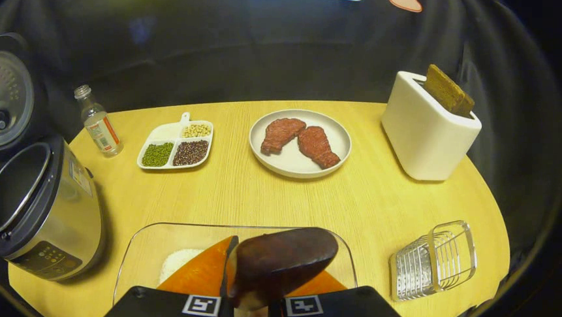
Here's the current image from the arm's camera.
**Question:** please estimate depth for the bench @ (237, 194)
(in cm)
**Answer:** 32.7cm

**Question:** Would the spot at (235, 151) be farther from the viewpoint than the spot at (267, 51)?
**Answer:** No

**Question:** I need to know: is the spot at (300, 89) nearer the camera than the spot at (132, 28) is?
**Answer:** No

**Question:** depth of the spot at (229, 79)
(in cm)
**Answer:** 53.5cm

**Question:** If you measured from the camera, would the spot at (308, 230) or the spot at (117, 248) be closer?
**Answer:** The spot at (308, 230)

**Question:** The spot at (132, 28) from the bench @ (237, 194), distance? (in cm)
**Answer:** 55.9cm

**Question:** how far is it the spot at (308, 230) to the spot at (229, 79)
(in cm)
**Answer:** 56.6cm

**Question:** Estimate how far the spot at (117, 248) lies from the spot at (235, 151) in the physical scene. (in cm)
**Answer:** 30.4cm

